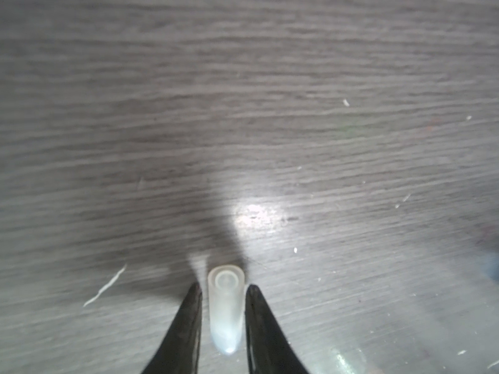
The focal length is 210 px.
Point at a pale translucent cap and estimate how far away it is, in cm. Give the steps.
Location: (226, 276)
Edge pixels: (226, 265), (227, 354)
Size in pixels = sqrt((227 - 226)^2 + (354 - 265)^2) = 89 px
Physical size ≈ 3.9 cm
Distance = focal length * physical size / size in pixels = 210 * 3.9 / 89 = 9.2 cm
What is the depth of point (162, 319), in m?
0.097
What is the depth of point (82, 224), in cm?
7.2
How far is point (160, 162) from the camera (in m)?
0.069
